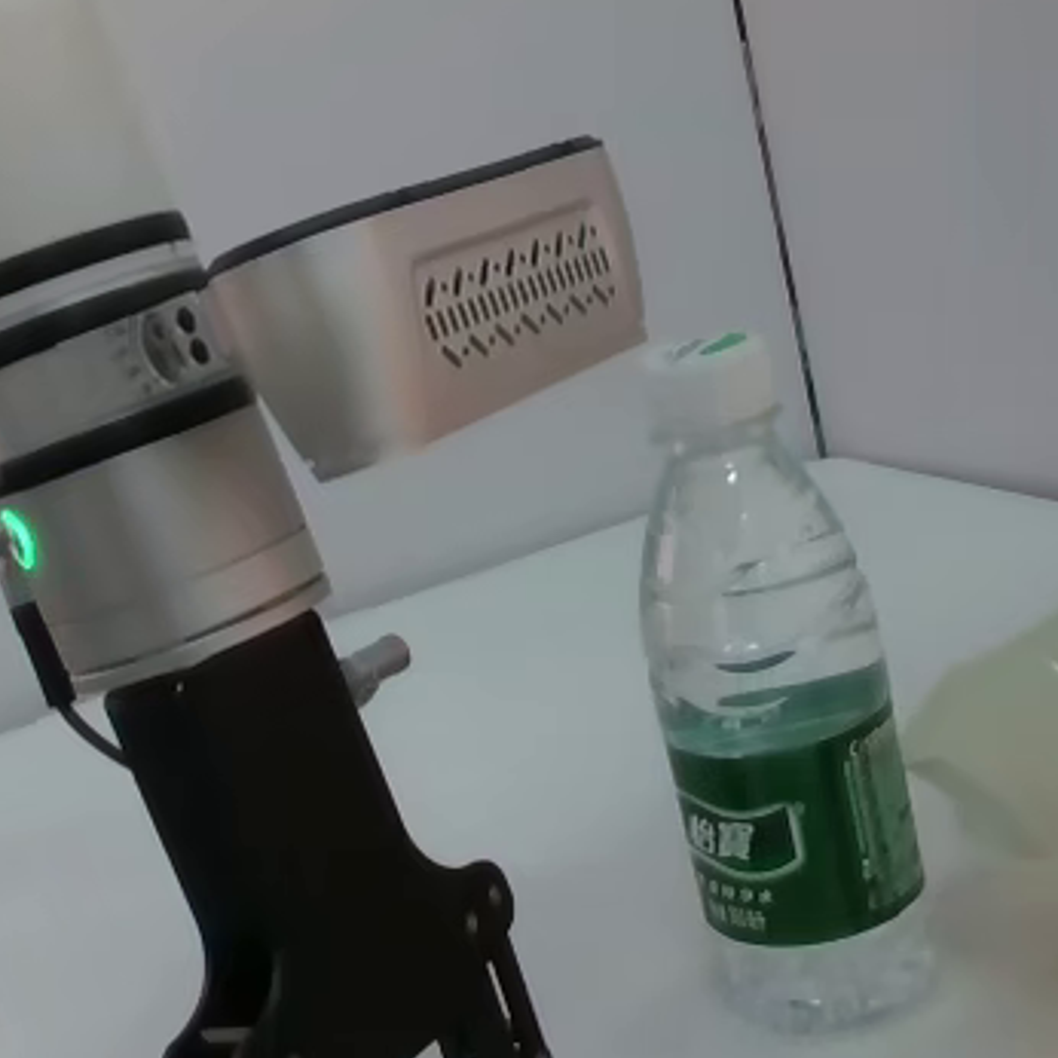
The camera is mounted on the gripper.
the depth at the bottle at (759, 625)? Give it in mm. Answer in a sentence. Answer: From the lens, the bottle at (759, 625) is about 446 mm away.
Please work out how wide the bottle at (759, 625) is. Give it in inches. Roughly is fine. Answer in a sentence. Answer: Width-wise, the bottle at (759, 625) comes in at 2 in.
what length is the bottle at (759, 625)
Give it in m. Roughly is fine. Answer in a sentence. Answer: Measured end to end, the bottle at (759, 625) is approximately 0.18 m.
